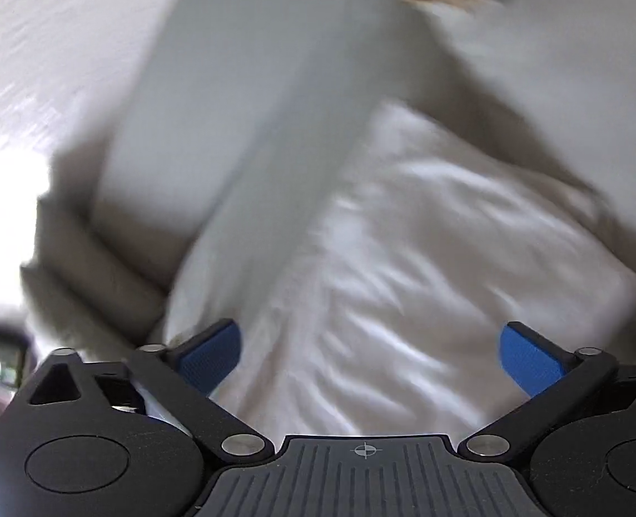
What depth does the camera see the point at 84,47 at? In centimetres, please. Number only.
63.3
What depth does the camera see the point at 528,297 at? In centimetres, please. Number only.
19.8
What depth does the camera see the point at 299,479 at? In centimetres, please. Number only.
5.3
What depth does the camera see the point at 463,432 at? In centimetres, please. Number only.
19.8
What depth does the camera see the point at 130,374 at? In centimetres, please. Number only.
8.4
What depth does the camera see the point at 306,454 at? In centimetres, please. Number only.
5.8
